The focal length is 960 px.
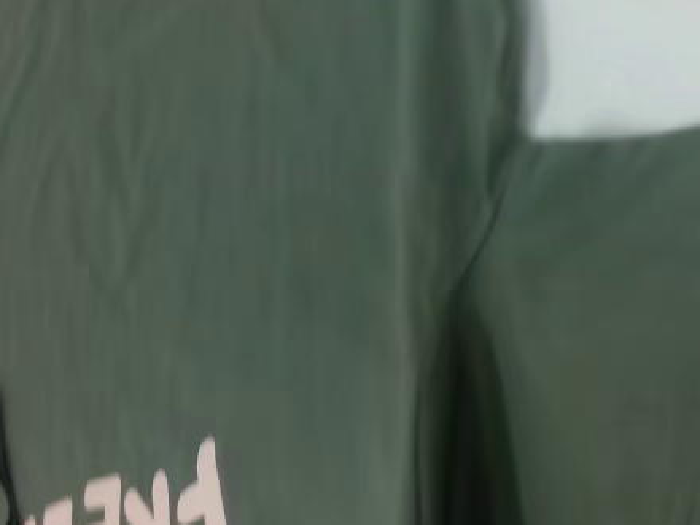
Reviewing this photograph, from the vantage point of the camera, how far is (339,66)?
369mm

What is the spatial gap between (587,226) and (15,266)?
39.7cm

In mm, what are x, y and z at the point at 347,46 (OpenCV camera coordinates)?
(-1, -82, 366)

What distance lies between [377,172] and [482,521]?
0.13m

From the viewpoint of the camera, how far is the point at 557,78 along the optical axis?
0.29 m

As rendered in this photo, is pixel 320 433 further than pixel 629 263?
Yes

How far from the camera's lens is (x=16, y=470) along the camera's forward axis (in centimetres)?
51.5

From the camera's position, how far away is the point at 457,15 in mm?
320

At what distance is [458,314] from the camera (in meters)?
0.29

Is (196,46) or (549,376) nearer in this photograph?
(549,376)

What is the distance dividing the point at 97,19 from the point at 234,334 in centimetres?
24.6

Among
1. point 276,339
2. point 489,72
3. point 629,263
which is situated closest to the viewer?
point 629,263

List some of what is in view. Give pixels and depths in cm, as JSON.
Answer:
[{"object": "sleeve", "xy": [651, 360], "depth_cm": 24.3}]

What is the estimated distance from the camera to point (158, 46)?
1.594 ft

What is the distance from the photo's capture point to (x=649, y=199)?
0.25 metres

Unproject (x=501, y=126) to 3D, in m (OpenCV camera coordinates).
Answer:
(0.047, -0.042, 0.294)

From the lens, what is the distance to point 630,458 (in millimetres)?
243

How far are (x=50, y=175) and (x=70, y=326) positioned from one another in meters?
0.10
